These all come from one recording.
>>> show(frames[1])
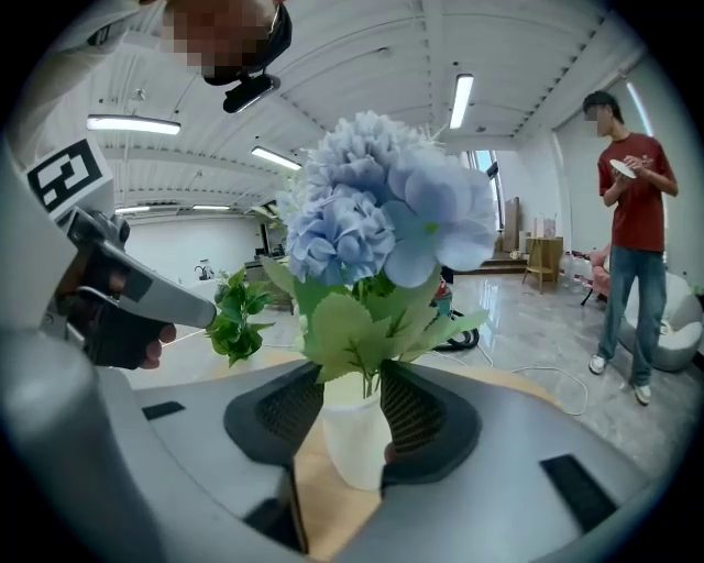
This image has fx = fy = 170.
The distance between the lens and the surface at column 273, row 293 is 2.11m.
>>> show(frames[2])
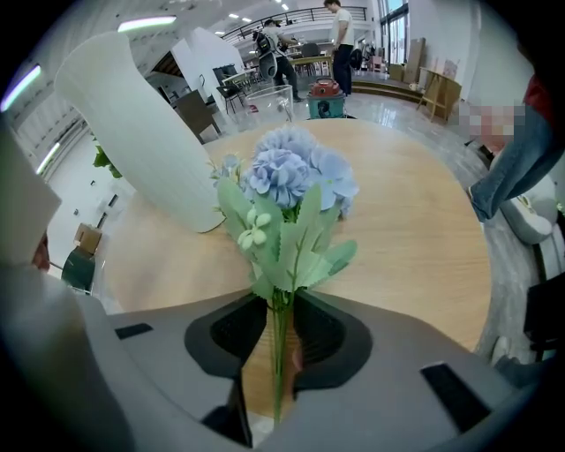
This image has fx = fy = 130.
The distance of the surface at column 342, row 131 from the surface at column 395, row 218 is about 0.21m.
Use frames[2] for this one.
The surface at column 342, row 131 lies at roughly 0.23m from the camera.
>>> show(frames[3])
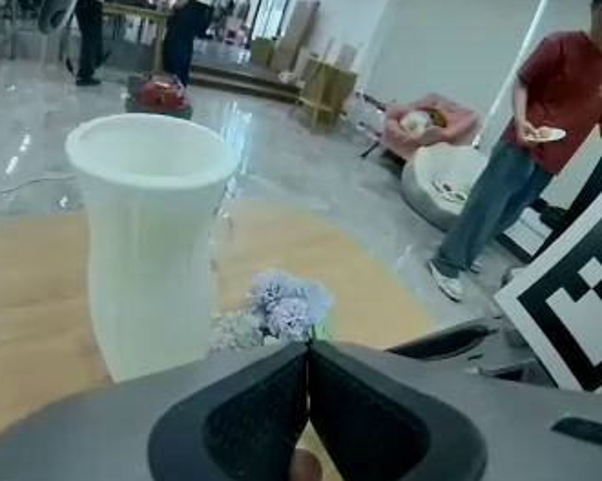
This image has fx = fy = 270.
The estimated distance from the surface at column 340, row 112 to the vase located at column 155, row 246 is 3.25m.
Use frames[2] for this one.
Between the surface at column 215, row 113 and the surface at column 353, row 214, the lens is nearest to the surface at column 353, row 214.
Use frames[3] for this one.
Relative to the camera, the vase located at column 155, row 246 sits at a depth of 0.11m.
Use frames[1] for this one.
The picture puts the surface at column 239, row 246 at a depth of 5.54m.
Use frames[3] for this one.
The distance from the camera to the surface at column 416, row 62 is 2.59m.
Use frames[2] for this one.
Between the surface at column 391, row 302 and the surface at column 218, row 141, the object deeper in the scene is the surface at column 218, row 141.
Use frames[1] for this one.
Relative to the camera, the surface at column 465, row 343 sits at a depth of 1.00m.
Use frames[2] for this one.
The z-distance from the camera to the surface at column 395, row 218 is 0.12m.
